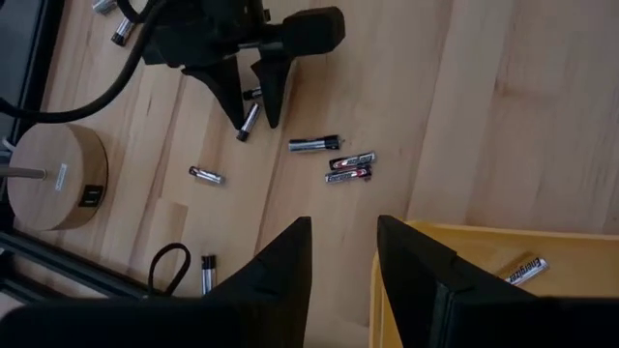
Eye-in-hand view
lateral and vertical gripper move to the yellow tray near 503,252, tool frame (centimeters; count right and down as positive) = 14, 9
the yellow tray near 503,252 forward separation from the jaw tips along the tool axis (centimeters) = 12
